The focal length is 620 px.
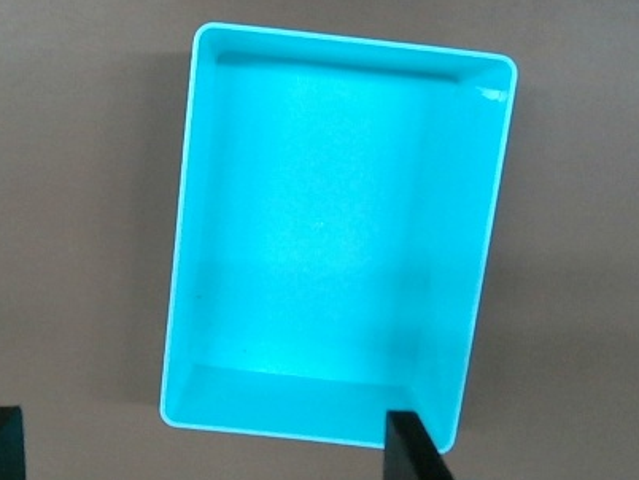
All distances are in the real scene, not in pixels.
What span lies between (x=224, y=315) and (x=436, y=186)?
0.227 m

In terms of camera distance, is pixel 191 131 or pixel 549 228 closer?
pixel 191 131

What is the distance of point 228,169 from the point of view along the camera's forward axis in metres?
0.551

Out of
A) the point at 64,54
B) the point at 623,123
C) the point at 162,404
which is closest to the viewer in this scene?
the point at 162,404

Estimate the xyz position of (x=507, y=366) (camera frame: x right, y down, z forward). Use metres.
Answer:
(0.177, 0.119, 0.615)

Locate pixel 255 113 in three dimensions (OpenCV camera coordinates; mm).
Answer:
(-58, -113, 543)

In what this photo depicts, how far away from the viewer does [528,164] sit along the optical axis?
0.576m

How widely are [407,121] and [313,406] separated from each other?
10.42 inches

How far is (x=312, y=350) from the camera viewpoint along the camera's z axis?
59.4 centimetres

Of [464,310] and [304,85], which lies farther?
[304,85]

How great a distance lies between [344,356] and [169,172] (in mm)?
239

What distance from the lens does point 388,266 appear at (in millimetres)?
584

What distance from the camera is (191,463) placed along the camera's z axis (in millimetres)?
610

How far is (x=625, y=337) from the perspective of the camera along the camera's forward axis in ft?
2.034

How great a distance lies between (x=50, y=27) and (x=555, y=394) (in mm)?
582

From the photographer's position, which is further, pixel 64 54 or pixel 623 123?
pixel 623 123

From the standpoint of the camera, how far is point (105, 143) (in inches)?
21.13

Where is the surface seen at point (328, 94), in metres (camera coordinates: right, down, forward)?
(0.007, -0.130, 0.547)

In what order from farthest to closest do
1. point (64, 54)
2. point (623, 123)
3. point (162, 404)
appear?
point (623, 123), point (64, 54), point (162, 404)

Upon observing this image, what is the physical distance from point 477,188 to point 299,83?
6.98 inches

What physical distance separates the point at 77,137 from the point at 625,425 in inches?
23.18

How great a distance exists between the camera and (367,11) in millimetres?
535

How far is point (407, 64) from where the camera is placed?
51.0 cm
